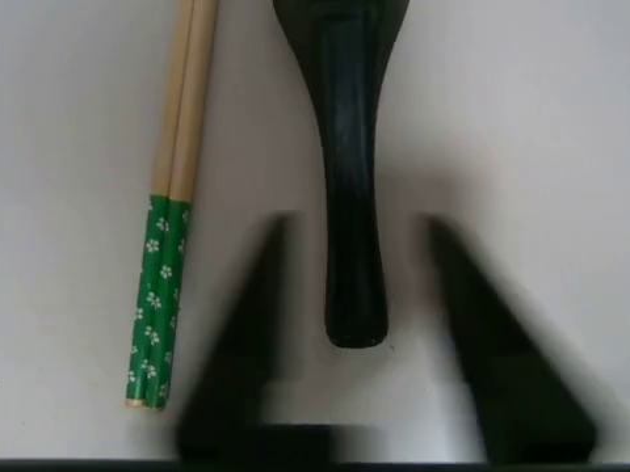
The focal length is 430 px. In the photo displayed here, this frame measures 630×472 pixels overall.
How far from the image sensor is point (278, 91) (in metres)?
0.163

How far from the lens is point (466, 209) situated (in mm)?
161

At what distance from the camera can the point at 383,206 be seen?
16.3cm

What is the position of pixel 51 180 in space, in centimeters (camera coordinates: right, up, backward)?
(-10.2, 2.2, -16.9)

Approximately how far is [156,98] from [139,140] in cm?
1.8

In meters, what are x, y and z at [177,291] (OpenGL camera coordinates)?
(-0.052, -0.021, -0.164)

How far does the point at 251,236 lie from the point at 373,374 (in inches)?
2.81

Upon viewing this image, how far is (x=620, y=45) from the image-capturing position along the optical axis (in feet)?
0.509

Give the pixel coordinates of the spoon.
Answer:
(345, 131)

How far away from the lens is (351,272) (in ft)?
0.462

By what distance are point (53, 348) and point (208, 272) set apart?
7.1 cm

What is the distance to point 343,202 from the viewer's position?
13.9 centimetres

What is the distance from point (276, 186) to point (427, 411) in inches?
4.15

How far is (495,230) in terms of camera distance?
162mm

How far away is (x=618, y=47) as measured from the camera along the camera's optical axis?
0.155 metres
